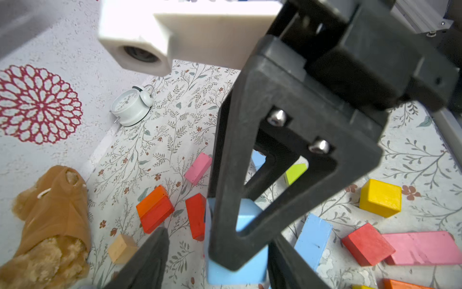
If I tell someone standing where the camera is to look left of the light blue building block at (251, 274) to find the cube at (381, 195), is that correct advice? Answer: no
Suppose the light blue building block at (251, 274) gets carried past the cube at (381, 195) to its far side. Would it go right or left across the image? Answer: right
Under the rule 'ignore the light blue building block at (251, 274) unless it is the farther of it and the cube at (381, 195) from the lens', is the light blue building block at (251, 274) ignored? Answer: yes
